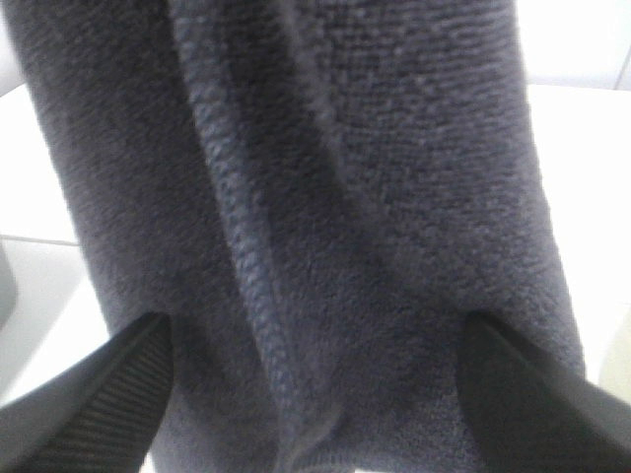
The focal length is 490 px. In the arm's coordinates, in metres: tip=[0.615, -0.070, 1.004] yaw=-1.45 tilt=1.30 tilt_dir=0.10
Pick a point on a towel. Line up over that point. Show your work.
Towel: pixel (315, 217)
Spot straight below the gripper: (316, 347)
Error right in the image ≈ -0.003 m
Error up in the image ≈ 0.011 m
Image right, in the arm's axes = (cos(yaw), sin(yaw)) = (cos(-1.45), sin(-1.45)) = (0.121, -0.993)
Image up, in the arm's axes = (-sin(yaw), cos(yaw)) = (0.993, 0.121)
Move = error right * image right + error up * image up = -0.003 * (0.121, -0.993) + 0.011 * (0.993, 0.121) = (0.011, 0.004) m
Target = tip + move = (0.615, -0.070) + (0.011, 0.004) = (0.626, -0.066) m
Distance to move = sqrt(0.011^2 + 0.004^2) = 0.012 m
Lined up before the move (within 0.02 m)? 0.012 < 0.02, so yes
